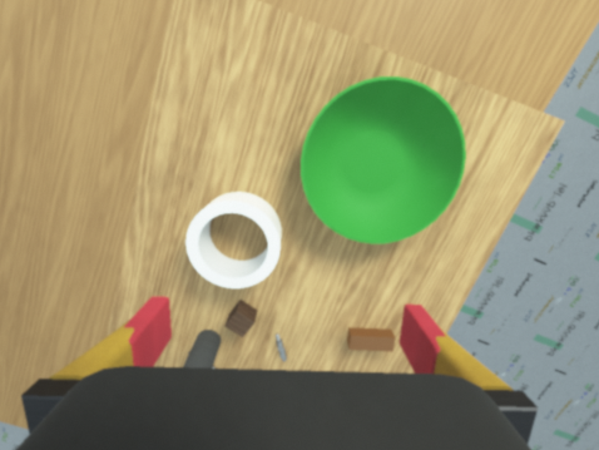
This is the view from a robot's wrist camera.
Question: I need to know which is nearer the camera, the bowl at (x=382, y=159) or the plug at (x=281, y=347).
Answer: The bowl is closer to the camera.

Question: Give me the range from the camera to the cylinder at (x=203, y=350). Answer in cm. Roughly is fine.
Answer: It's roughly 38 cm from the lens.

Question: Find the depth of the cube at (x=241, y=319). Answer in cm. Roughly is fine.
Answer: It's 39 cm away.

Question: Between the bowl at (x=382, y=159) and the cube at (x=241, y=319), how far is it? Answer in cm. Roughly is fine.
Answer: My estimate is 26 cm.

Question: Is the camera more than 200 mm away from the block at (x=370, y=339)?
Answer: Yes

